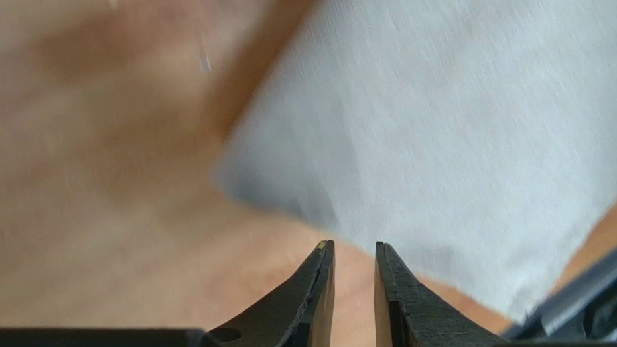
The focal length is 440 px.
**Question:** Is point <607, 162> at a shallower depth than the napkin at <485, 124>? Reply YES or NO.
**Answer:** NO

